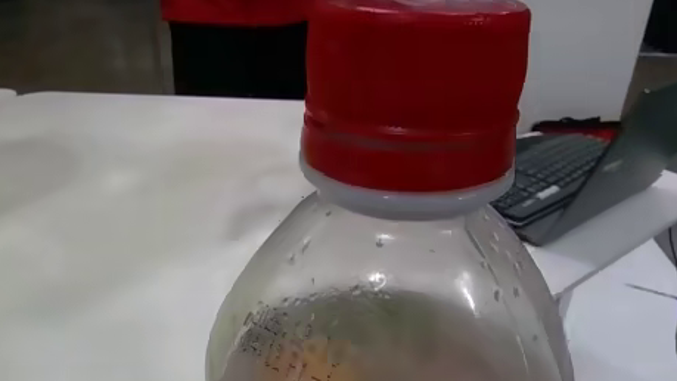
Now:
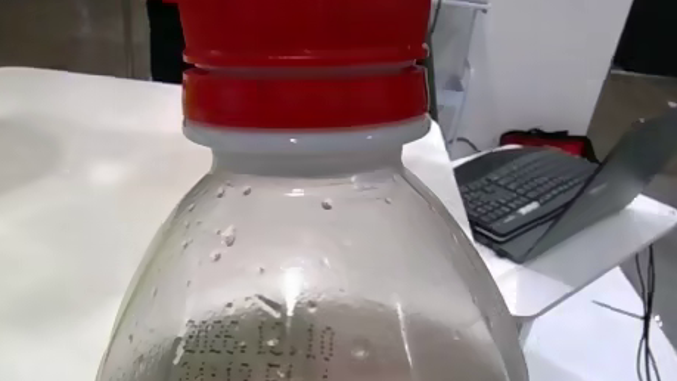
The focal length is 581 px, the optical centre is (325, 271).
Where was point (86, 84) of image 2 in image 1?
[106, 103]
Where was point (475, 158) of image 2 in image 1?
hidden
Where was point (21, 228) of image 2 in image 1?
[41, 232]
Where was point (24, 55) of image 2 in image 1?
[62, 88]
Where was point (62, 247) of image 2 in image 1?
[78, 246]
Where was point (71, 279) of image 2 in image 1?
[85, 274]
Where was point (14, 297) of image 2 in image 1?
[32, 291]
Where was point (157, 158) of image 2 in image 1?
[169, 163]
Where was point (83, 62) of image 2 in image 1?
[117, 90]
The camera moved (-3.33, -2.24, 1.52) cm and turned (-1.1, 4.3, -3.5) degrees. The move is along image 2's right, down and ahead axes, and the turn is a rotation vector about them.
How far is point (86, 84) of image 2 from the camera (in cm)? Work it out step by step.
Match in image 1: (106, 103)
Lens distortion: small
With the camera's turn undone = (106, 103) rotated by (1.1, -4.3, 3.5) degrees = (65, 70)
Parallax in x = 65 - 86 = -21 px
Pixels from centre = 65 - 325 = -260 px
Depth = (focal length * move right - pixels from centre * move ahead) / parallax = (581 * (-3.33) - (-260) * 1.52) / (-21) = (-1934.73 - (-395.2)) / (-21) = -1539.53 / (-21) = 73.3 cm
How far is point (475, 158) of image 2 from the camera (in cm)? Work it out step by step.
Match in image 1: hidden, so can't triangulate
Estimated depth ≈ 106.1 cm
